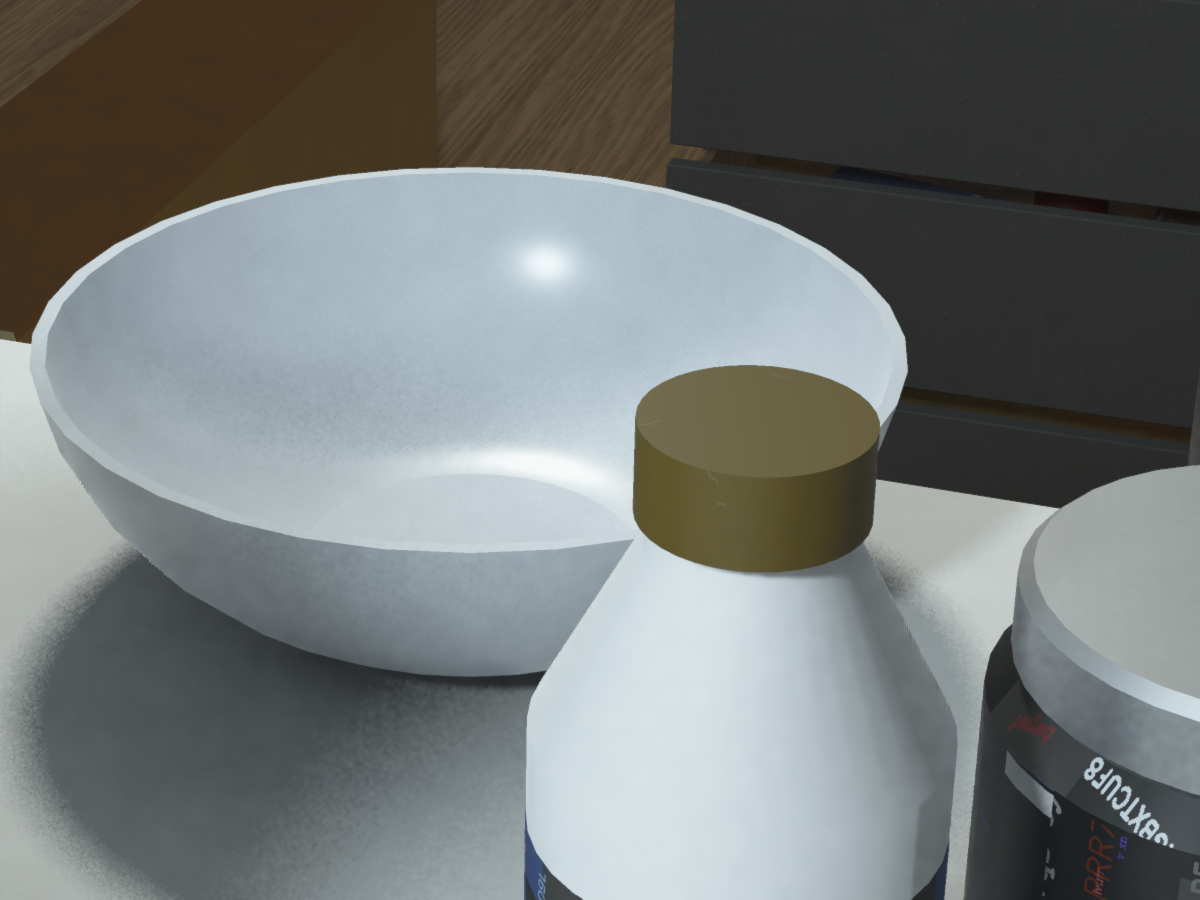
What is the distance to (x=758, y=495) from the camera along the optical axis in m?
0.361

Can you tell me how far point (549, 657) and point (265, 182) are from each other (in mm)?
1774

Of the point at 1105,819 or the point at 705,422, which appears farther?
the point at 1105,819

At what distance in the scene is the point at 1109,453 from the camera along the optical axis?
1739 millimetres

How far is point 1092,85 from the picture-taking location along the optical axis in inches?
65.35

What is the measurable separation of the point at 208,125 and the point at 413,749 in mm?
1722

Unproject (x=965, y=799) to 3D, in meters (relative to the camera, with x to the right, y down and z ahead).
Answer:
(0.067, 0.064, 0.557)

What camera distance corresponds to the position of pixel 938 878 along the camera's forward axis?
392mm

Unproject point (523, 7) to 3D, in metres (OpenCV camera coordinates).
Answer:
(-0.078, -0.452, 3.113)

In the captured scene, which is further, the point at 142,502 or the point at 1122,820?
the point at 142,502

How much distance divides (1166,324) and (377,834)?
122.2cm

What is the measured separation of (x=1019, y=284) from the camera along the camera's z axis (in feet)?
5.637

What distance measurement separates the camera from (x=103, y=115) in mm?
2258

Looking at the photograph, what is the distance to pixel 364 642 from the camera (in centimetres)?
55.1

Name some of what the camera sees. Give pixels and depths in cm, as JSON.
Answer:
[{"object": "bottle", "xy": [743, 672], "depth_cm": 36.9}]

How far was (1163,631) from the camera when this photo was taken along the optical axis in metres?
0.407

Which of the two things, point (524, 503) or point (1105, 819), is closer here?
point (1105, 819)
